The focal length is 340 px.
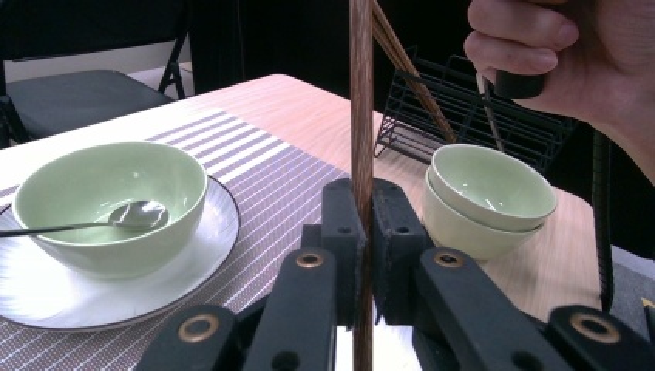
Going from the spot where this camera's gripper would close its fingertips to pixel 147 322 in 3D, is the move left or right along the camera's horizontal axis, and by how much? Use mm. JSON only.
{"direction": "left", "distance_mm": 141}

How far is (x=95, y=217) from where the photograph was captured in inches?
10.76

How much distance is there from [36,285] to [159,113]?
0.971ft

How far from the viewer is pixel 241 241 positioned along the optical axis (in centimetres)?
31.7

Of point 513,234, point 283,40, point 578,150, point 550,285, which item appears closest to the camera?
point 513,234

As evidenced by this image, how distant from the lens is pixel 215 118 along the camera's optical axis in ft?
1.635

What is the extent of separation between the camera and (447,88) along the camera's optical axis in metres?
0.386

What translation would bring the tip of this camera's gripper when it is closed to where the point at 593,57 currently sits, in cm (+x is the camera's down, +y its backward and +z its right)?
(-7.2, -5.6, 12.6)

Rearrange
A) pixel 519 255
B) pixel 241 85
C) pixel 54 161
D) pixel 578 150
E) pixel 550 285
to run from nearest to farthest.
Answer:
1. pixel 54 161
2. pixel 550 285
3. pixel 519 255
4. pixel 241 85
5. pixel 578 150

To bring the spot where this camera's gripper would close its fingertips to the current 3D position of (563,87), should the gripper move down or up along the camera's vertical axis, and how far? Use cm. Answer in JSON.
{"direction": "up", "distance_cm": 6.0}

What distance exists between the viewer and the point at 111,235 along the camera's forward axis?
261mm

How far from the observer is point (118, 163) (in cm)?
28.8

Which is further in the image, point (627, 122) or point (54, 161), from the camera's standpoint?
point (54, 161)

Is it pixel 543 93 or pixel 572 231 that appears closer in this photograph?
pixel 543 93

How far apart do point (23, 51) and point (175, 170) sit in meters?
0.618

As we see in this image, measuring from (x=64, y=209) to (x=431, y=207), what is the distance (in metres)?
0.316

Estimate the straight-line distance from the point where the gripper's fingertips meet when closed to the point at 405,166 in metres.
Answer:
0.384

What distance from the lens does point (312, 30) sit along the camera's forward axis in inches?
51.53

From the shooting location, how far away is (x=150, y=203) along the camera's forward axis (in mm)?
297

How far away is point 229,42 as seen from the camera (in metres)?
1.459

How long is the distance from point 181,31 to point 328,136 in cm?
70.5

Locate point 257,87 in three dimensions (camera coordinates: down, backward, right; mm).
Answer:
(-180, -616, -130)

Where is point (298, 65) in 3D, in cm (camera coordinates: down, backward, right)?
(-50.8, -142.1, -12.4)

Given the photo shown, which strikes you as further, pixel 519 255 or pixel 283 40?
pixel 283 40

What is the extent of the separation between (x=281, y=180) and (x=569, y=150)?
113.4 centimetres

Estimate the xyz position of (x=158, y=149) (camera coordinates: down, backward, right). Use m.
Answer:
(-0.032, -0.294, -0.149)

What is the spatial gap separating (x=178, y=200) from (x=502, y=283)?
0.323m
